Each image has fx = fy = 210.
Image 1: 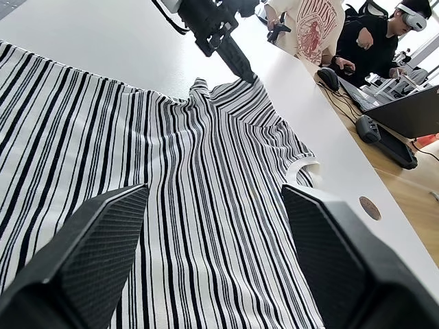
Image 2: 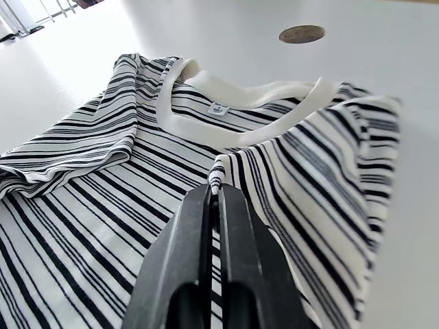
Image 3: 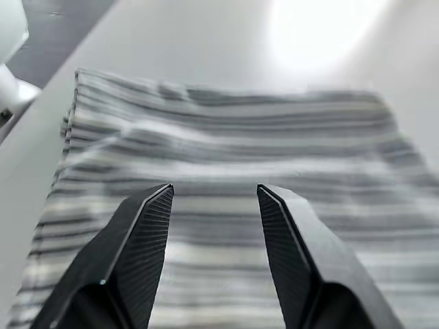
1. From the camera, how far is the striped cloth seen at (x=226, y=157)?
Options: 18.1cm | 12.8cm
18.1cm
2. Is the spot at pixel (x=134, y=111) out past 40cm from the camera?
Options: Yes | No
No
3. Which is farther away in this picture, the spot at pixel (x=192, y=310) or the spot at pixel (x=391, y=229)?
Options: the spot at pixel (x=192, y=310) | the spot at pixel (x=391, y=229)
the spot at pixel (x=391, y=229)
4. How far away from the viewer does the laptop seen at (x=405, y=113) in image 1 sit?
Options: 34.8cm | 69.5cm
69.5cm
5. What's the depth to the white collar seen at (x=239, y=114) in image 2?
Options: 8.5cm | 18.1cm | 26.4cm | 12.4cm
18.1cm
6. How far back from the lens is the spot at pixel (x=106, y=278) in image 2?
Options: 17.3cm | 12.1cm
12.1cm
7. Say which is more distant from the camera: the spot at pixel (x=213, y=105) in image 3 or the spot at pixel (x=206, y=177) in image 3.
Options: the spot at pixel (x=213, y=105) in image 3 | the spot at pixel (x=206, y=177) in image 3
the spot at pixel (x=213, y=105) in image 3
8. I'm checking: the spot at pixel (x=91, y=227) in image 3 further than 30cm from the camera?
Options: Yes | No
No
